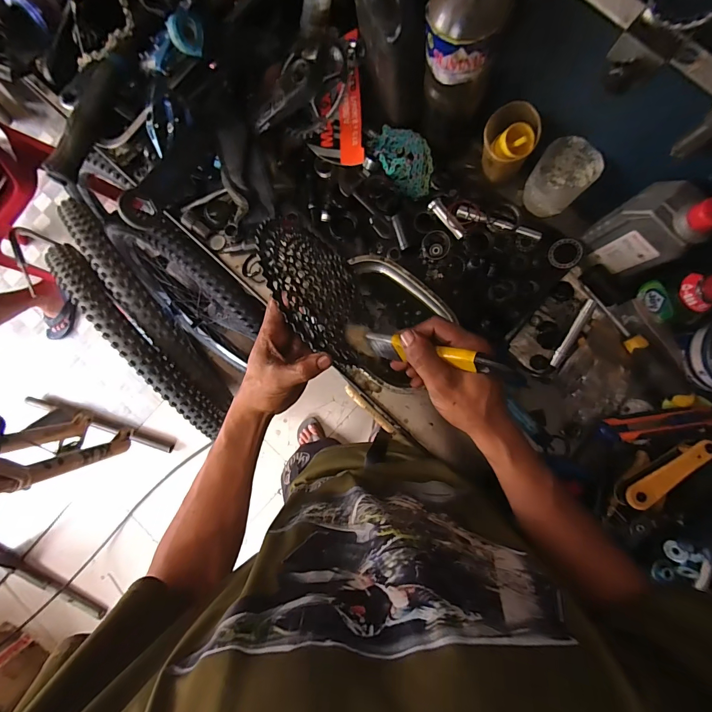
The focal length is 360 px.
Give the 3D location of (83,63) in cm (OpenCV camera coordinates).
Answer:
(-38.1, -40.8, 49.7)

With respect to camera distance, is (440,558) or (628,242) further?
(628,242)

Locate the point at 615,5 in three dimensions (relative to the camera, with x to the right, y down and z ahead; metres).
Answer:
(0.218, -0.294, 0.299)

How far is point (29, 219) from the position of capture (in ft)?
5.043

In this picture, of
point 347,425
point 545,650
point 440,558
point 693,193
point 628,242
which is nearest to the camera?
point 545,650

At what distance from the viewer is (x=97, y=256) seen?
30.28 inches

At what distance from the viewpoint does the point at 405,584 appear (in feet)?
0.787

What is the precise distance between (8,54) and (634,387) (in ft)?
3.318

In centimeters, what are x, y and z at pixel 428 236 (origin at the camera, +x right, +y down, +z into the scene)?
(11.0, -18.1, 54.0)

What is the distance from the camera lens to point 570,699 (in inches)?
6.70

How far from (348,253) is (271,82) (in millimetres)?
291

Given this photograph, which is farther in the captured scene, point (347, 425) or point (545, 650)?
point (347, 425)

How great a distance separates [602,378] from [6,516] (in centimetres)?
208.8

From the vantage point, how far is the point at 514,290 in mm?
535

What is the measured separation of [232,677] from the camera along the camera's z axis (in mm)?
184

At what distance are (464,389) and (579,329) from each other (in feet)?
0.991

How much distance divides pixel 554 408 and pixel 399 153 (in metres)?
0.446

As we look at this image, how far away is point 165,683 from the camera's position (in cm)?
19.6

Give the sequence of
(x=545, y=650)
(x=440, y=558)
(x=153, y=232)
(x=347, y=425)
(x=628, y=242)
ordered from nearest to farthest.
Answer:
(x=545, y=650) → (x=440, y=558) → (x=628, y=242) → (x=153, y=232) → (x=347, y=425)

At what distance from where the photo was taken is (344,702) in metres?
0.169

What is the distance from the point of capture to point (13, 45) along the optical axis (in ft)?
1.678

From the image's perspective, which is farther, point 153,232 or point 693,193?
point 153,232

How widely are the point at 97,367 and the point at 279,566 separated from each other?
1584mm
